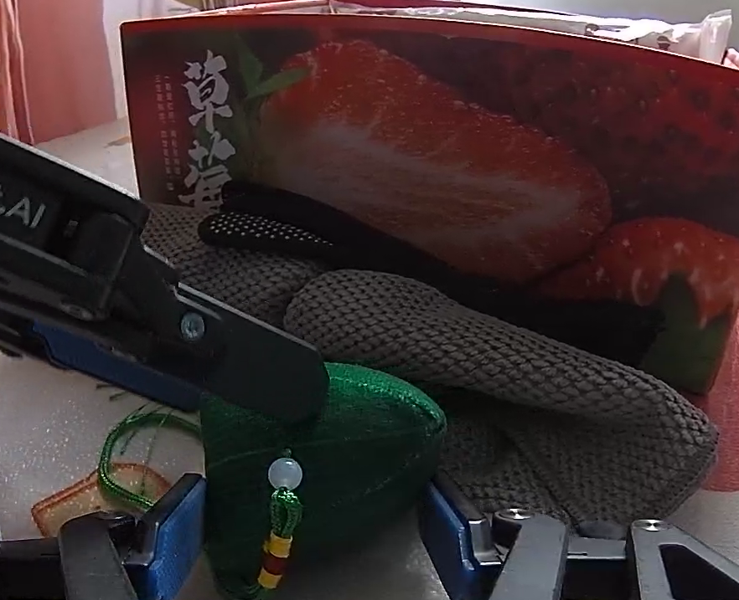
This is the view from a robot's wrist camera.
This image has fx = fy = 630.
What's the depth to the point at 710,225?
Roughly 20.0cm.
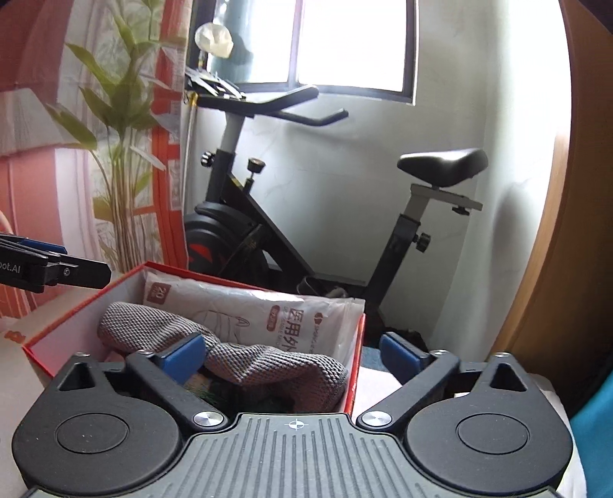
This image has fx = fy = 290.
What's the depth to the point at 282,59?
Roughly 102.9cm.
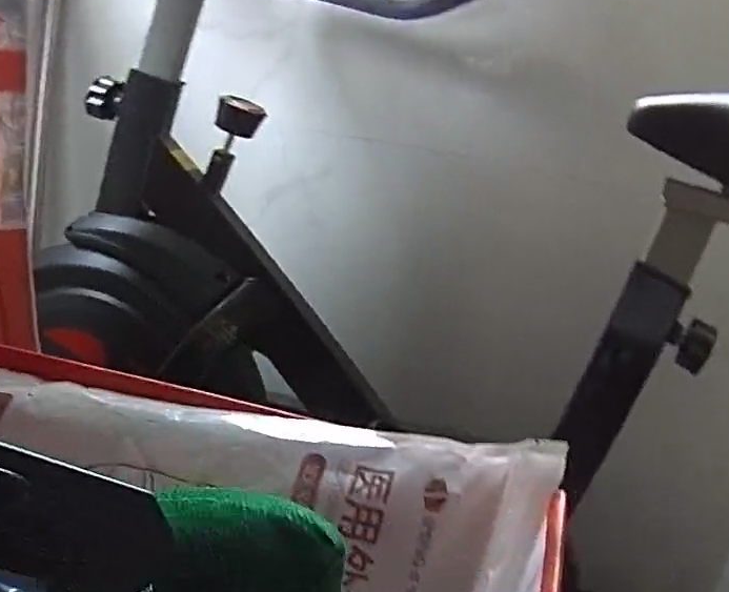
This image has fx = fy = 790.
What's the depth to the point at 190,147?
Roughly 107.5cm.
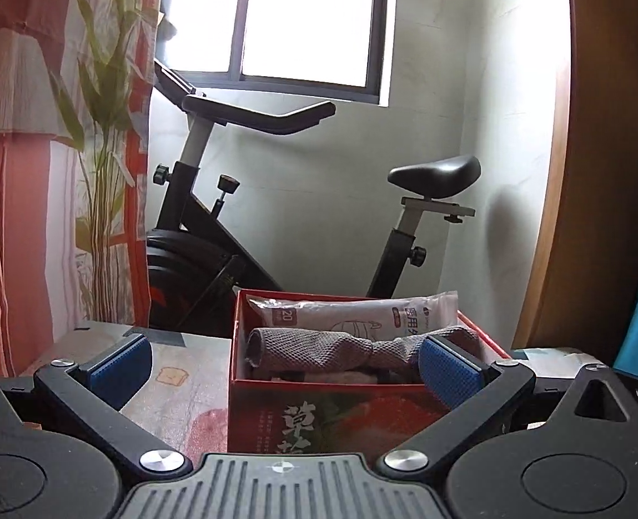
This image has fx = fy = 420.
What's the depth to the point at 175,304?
Roughly 103.6cm.
